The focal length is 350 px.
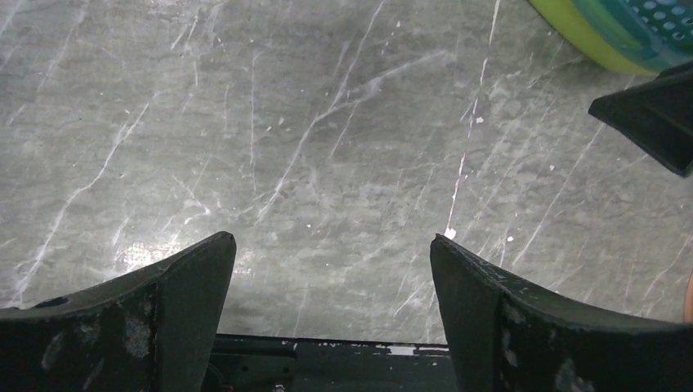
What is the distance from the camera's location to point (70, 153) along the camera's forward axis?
0.933 ft

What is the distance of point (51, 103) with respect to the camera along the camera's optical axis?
0.904 feet

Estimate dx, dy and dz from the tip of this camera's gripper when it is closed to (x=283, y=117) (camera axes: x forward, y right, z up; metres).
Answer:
(0.172, -0.051, 0.091)

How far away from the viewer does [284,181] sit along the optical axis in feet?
1.086

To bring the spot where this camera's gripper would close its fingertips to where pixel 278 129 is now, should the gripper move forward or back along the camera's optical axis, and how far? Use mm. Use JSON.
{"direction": "forward", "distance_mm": 173}

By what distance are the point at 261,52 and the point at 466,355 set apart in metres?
0.289

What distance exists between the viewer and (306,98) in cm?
32.4

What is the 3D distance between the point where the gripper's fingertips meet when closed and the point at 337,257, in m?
0.212

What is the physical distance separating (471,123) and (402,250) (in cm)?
15.2

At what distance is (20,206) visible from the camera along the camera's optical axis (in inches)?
11.10

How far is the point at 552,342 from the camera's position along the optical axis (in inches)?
2.40

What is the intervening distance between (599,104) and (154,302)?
0.988 ft

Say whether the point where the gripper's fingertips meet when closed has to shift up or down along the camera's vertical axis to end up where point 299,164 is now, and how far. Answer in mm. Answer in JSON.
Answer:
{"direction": "up", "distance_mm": 49}

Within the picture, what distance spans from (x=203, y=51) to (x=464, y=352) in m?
0.299

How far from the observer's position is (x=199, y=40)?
0.294 meters

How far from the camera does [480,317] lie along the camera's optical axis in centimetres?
9.3

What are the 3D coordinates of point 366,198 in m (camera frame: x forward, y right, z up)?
(0.354, 0.021, 0.000)

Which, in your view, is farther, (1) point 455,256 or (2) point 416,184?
(2) point 416,184

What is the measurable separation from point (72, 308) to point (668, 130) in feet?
1.013

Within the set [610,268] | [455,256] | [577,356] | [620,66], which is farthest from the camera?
[610,268]

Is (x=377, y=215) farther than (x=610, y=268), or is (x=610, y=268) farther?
(x=610, y=268)

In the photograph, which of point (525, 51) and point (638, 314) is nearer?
point (525, 51)

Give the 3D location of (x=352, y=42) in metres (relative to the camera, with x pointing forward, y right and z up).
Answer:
(0.325, 0.007, 0.145)

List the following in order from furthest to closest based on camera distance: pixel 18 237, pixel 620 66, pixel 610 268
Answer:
pixel 610 268
pixel 620 66
pixel 18 237

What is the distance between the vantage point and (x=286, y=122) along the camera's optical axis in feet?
1.058

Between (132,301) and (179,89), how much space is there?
10.34 inches

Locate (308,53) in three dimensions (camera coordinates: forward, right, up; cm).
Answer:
(31.8, -3.3, 13.1)
